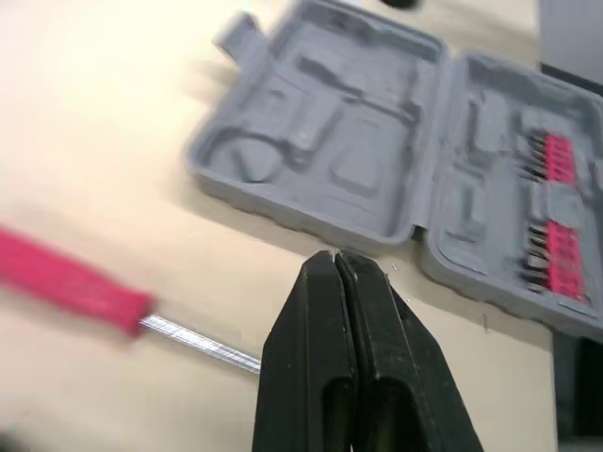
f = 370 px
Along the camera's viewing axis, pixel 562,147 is 24 centimetres out.
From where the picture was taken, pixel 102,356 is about 15 centimetres away.
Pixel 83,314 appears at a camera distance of 16 centimetres.
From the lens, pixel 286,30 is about 27 centimetres away.
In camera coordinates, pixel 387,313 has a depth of 7 centimetres.
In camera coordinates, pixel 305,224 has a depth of 19 centimetres.
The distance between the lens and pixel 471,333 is 19 centimetres.
